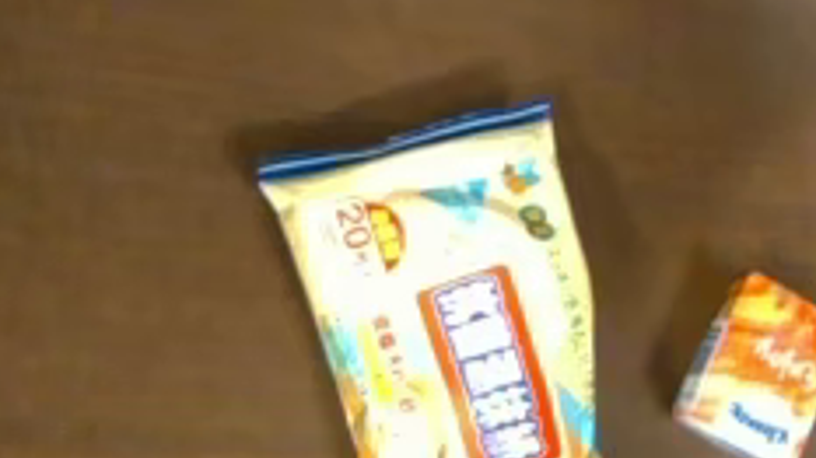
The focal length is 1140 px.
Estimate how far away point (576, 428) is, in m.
0.464
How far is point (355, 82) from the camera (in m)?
0.545
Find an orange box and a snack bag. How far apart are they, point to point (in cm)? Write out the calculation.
Orange box: at (751, 396), depth: about 51.3 cm
Snack bag: at (425, 222), depth: about 49.8 cm
Offset across the image: about 16.9 cm
Depth offset = 51.3 - 49.8 = 1.5 cm
Distance = sqrt(offset across the image^2 + depth offset^2) = sqrt(16.9^2 + 1.5^2) = 17.0 cm
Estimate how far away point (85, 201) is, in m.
0.509
